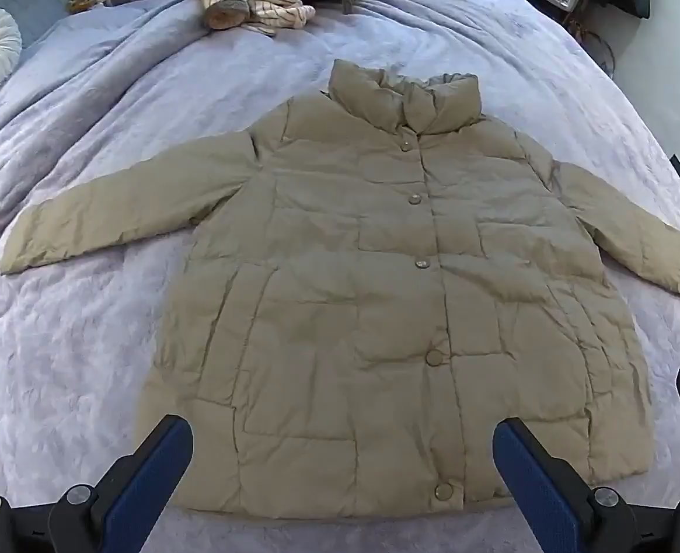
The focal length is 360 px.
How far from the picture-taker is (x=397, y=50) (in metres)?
0.65

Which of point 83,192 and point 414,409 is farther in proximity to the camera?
point 83,192

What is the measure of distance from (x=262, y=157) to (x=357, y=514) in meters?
0.42

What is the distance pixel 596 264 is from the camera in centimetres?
38.2

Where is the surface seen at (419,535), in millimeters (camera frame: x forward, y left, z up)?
(250, -71, -222)

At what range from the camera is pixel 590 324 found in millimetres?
335

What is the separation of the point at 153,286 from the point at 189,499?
23.9cm

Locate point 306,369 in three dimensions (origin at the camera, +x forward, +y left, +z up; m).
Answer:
(0.305, 0.029, -0.080)

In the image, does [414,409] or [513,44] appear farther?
[513,44]

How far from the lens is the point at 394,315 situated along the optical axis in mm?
334

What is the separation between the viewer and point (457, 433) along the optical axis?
0.27 metres

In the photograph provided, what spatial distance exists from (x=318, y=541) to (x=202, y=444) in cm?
13.2

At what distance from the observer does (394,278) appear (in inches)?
14.06

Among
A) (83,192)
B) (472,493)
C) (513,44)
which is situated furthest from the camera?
(513,44)

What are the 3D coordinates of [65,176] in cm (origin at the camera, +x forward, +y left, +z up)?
(48.2, 47.8, 19.1)

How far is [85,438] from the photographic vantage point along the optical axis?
0.29 m

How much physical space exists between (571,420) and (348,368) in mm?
225

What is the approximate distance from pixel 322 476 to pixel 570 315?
0.31m

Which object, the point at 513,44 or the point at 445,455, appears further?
the point at 513,44

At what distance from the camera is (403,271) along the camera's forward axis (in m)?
0.36

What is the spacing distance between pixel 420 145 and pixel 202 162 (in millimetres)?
299

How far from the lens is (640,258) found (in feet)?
1.29

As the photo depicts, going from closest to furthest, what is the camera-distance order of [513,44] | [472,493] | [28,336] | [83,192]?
1. [472,493]
2. [28,336]
3. [83,192]
4. [513,44]
